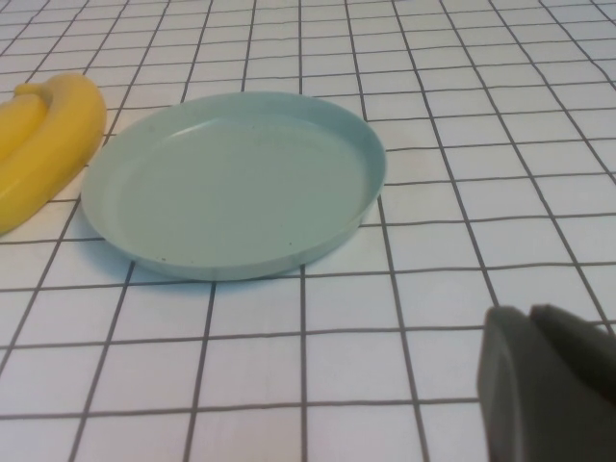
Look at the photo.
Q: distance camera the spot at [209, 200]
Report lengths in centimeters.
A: ~38.9 cm
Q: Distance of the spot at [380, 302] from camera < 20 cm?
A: no
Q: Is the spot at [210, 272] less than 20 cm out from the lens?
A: no
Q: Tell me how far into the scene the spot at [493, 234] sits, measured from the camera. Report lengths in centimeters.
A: ~35.4 cm
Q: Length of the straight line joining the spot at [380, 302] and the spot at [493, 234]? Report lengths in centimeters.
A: ~9.1 cm
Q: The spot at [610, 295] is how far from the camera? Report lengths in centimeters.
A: ~31.2 cm
